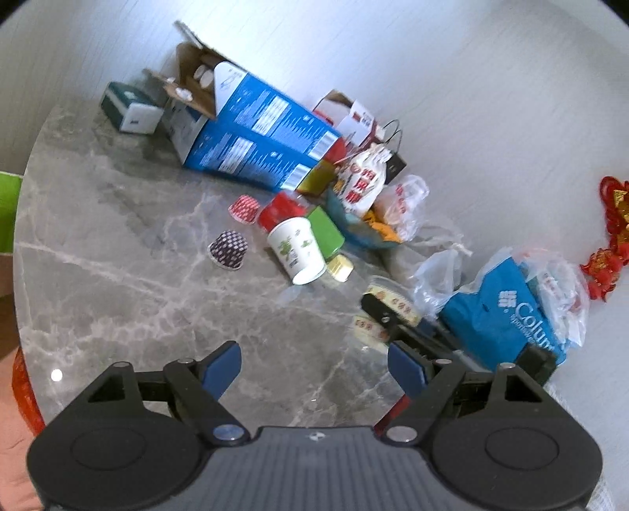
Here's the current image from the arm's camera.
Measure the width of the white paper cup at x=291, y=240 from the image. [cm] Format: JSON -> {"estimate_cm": 5.7}
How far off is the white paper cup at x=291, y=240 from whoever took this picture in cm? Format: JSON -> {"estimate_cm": 40.3}
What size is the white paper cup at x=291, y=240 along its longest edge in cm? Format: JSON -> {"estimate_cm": 9.4}
